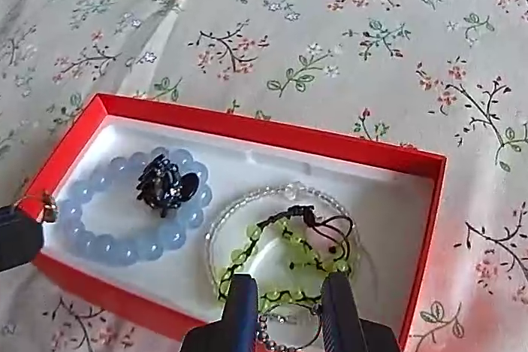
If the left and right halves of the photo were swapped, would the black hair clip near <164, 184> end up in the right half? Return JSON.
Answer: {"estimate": "yes"}
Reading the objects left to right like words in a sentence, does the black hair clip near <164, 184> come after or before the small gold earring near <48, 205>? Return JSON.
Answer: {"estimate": "after"}
